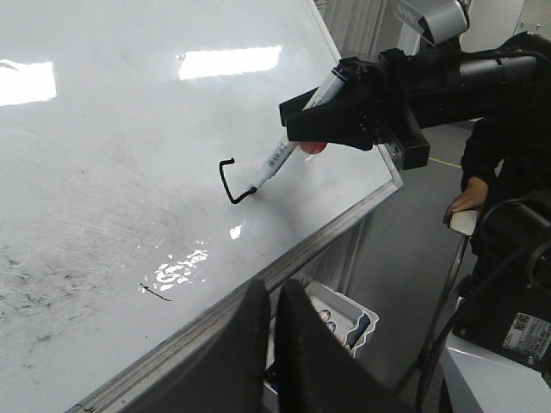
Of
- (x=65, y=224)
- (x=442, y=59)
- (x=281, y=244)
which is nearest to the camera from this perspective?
(x=65, y=224)

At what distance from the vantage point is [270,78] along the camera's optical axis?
47.9cm

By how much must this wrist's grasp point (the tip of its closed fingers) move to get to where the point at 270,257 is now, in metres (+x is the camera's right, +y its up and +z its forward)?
(-0.004, -0.029, 0.266)

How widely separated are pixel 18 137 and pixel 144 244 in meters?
0.101

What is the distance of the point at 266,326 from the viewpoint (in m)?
0.088

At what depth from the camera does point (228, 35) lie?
445 mm

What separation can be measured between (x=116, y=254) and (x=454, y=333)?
38.8 centimetres

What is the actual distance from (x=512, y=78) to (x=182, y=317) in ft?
1.010

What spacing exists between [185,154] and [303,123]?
0.100 meters

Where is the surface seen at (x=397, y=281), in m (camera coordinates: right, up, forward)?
(0.517, -0.395, 1.816)

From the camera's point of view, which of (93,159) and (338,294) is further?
(338,294)

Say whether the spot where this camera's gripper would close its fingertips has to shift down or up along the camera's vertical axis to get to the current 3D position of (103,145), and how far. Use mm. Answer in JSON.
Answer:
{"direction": "up", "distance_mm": 63}

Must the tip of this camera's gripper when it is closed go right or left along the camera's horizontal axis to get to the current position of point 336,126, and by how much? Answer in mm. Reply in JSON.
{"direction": "right", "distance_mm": 49}

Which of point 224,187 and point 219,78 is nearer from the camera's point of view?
point 224,187

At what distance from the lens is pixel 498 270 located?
0.437 m

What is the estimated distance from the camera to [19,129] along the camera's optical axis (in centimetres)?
25.6

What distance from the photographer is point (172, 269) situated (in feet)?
0.992

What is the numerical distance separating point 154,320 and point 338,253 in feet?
1.403

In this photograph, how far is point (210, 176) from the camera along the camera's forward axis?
0.361 m

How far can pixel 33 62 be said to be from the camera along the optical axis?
0.907 ft

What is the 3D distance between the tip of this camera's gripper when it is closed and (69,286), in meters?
0.178

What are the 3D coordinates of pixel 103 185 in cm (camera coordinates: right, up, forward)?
(-11.5, 0.3, 28.5)

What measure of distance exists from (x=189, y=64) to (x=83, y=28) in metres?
0.097

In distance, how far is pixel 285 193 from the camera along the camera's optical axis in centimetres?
43.1

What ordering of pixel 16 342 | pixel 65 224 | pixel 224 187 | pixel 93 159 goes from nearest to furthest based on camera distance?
pixel 16 342, pixel 65 224, pixel 93 159, pixel 224 187

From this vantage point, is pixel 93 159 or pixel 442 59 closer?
pixel 93 159

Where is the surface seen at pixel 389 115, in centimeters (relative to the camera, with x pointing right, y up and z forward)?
(8.7, 5.6, 32.5)
